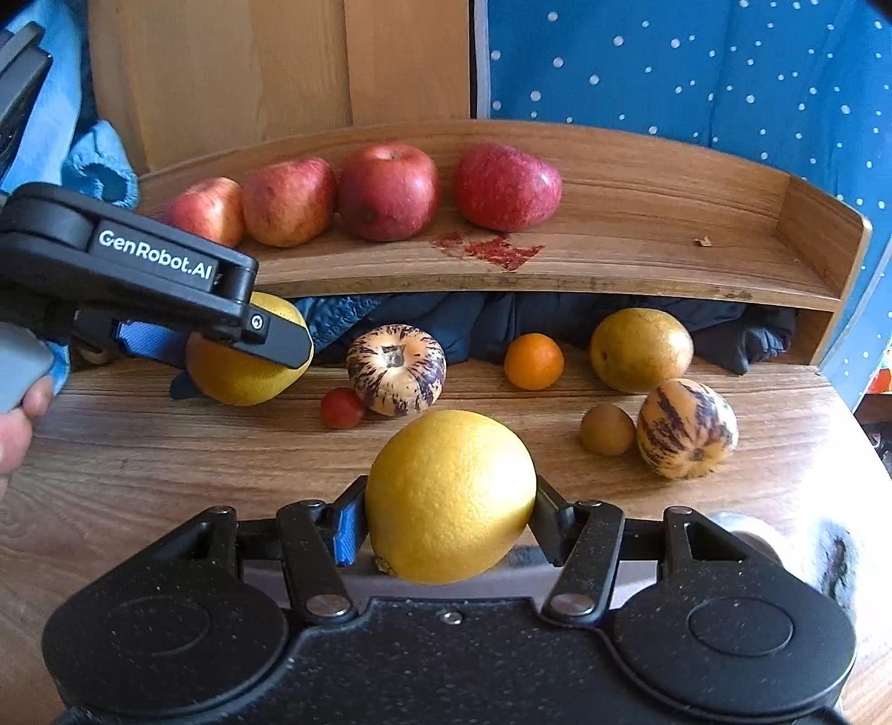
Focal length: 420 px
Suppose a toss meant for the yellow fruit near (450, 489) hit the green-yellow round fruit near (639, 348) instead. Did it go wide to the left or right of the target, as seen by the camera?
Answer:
Right
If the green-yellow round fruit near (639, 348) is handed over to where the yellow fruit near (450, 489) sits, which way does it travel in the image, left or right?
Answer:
Left
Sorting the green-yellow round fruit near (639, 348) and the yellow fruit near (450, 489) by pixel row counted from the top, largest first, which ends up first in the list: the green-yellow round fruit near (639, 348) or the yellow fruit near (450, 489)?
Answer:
The yellow fruit
